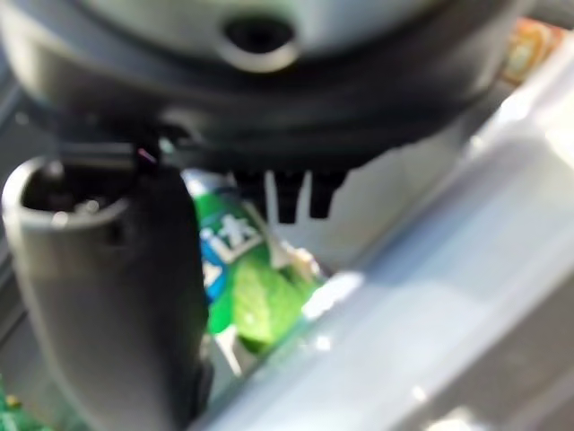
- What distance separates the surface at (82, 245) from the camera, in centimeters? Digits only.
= 4.9
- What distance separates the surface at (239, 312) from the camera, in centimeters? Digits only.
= 9.1
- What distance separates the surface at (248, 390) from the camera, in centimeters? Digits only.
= 7.2
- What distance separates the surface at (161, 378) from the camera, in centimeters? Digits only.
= 6.4
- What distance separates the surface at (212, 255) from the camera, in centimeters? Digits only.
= 9.1
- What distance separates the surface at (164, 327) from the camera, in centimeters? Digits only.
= 6.0
